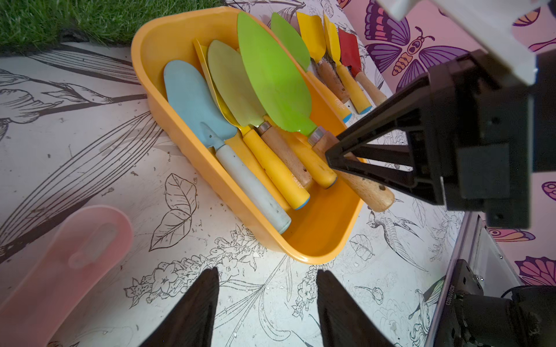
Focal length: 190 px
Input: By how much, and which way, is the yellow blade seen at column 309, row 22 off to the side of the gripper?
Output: 3.1in to the right
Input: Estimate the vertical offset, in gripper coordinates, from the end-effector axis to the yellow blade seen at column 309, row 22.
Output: 6.2in up
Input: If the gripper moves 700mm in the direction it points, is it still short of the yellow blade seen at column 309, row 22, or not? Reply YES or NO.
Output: NO
